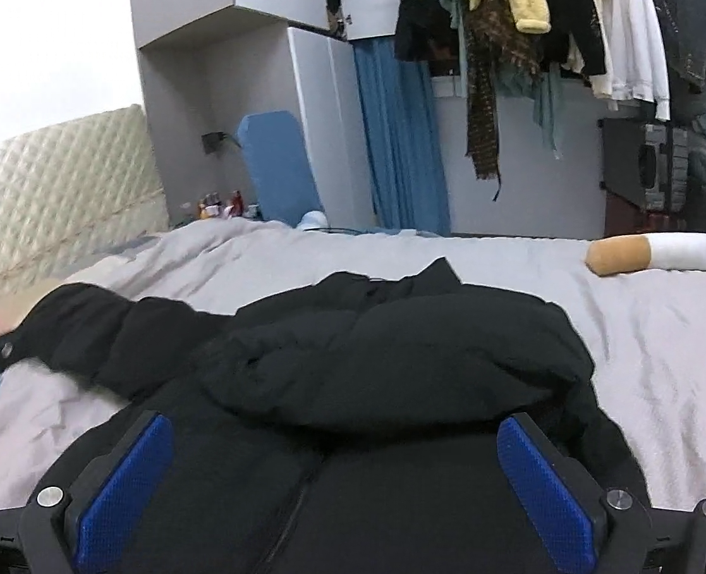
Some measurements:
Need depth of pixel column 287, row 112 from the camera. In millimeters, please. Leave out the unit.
1320
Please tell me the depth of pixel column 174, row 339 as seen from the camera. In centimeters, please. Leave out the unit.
52.0
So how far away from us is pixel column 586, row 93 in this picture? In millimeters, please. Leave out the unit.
1699
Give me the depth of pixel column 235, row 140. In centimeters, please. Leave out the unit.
155.9
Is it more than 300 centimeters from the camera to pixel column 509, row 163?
no
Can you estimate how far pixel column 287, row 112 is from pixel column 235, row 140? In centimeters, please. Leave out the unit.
36.1
